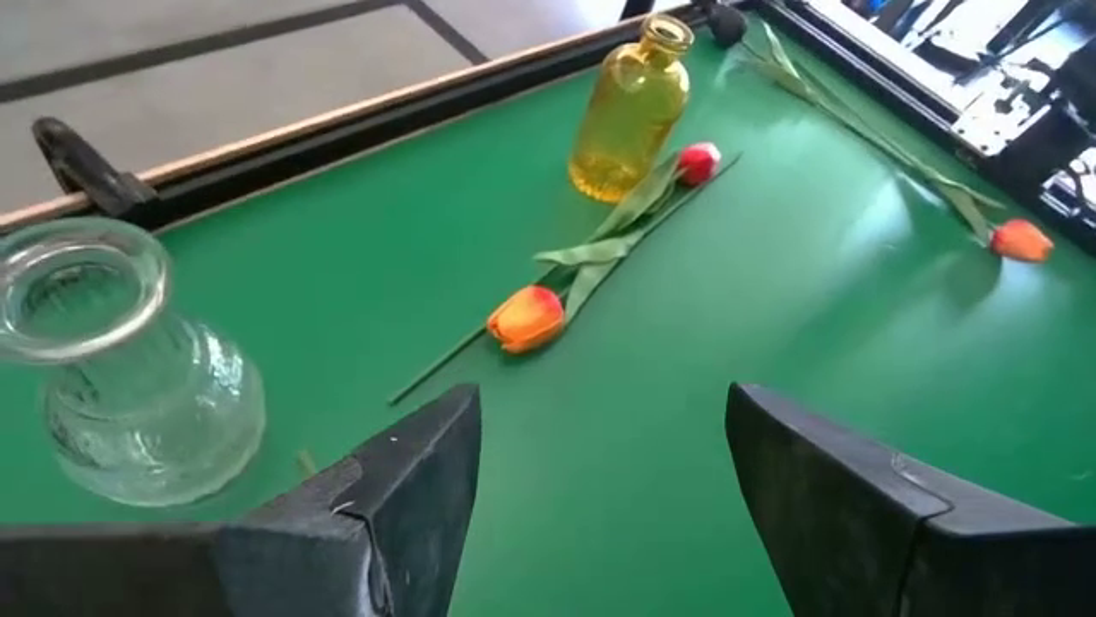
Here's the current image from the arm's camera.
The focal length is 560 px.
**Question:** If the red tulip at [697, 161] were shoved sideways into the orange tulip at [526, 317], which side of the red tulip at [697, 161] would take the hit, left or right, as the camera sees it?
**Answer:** left

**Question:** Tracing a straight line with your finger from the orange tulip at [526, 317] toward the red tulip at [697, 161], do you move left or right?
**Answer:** right

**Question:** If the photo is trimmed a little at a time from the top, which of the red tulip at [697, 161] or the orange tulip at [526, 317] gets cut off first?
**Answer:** the red tulip

